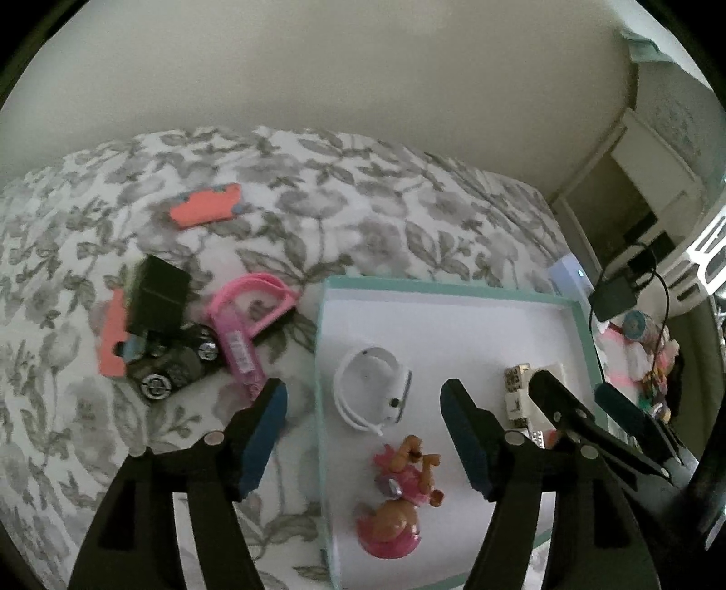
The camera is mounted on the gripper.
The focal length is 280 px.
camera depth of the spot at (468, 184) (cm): 34.6
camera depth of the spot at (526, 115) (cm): 31.5
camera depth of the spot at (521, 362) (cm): 23.4
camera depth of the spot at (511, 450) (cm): 6.9
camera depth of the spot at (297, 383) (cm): 18.6
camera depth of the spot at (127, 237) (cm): 19.6
